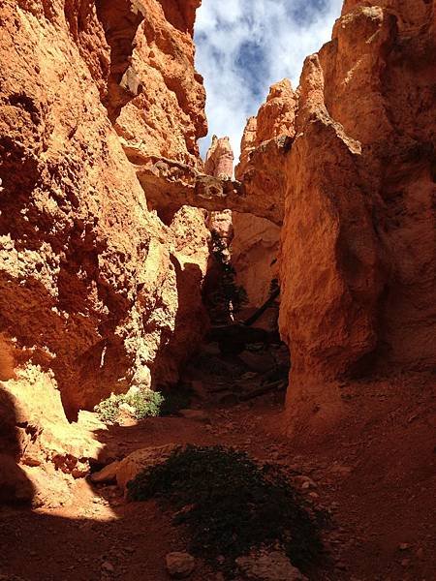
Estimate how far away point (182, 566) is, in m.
3.649
